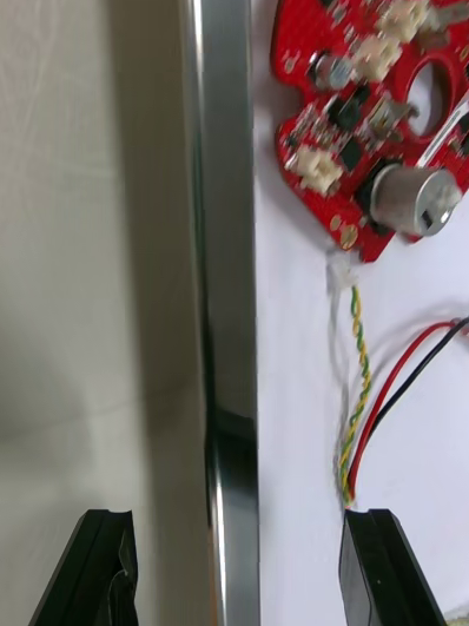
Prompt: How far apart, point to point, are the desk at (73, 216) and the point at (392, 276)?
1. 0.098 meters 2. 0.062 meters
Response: 1

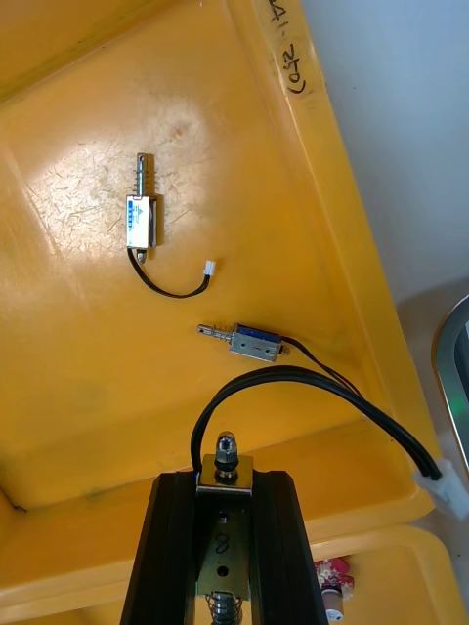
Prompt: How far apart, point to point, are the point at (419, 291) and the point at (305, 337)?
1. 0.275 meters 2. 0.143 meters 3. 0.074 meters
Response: 3

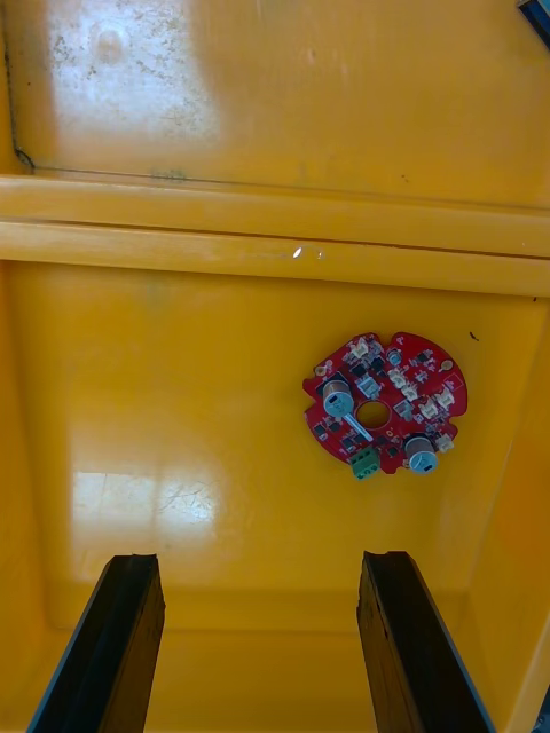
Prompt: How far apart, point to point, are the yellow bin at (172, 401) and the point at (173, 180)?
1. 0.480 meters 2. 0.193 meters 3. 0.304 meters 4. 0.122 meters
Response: 4

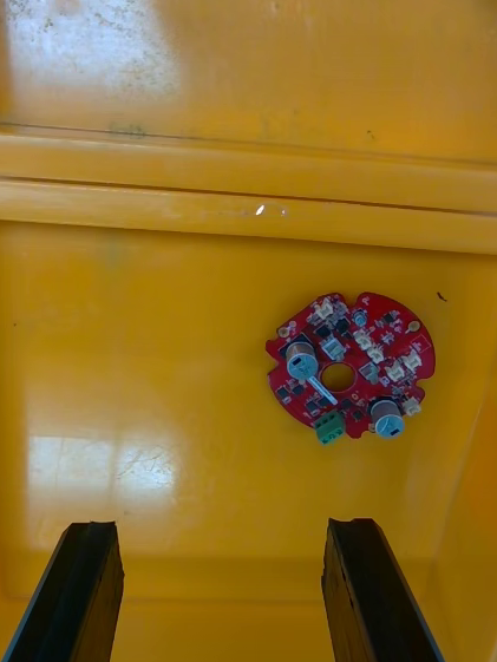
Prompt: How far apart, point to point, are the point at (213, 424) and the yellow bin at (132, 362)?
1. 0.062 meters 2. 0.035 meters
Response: 1

